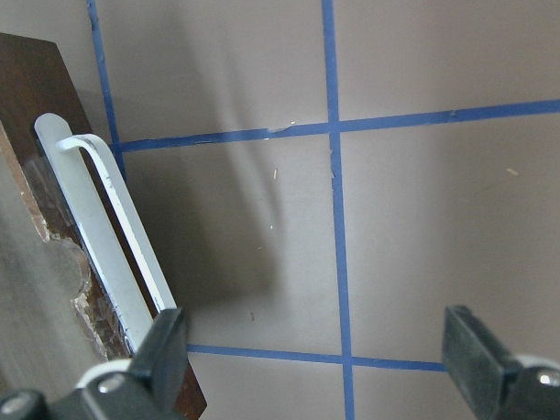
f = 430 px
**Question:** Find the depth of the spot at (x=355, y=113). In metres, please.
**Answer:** 0.374 metres, roughly.

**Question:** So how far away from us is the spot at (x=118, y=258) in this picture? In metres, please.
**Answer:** Somewhere near 0.308 metres.

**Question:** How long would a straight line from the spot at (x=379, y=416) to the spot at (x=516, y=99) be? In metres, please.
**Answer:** ~0.331 metres

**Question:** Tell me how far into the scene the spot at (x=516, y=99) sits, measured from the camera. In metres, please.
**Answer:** The camera is 0.333 metres from the spot at (x=516, y=99).

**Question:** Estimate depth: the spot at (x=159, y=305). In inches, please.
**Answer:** Estimated at 11.6 inches.

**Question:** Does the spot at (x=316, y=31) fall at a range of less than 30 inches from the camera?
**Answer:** Yes

